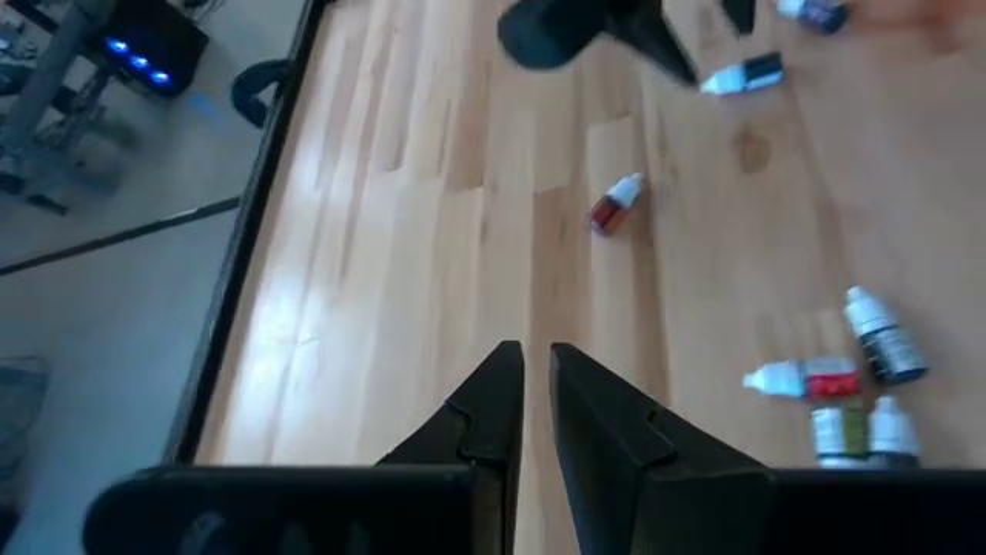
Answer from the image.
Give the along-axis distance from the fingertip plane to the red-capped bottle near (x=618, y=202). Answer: 22.6 cm
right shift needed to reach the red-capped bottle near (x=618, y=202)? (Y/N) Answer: Y
